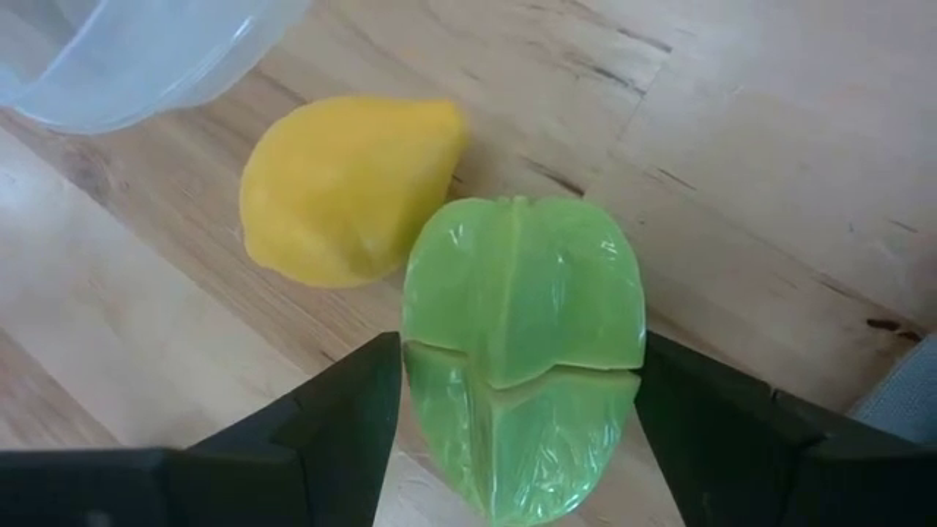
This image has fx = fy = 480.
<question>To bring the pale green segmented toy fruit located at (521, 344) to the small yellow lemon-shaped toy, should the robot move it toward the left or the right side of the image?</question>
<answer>left</answer>
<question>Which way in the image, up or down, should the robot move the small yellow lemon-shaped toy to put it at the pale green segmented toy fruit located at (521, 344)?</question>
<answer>down</answer>
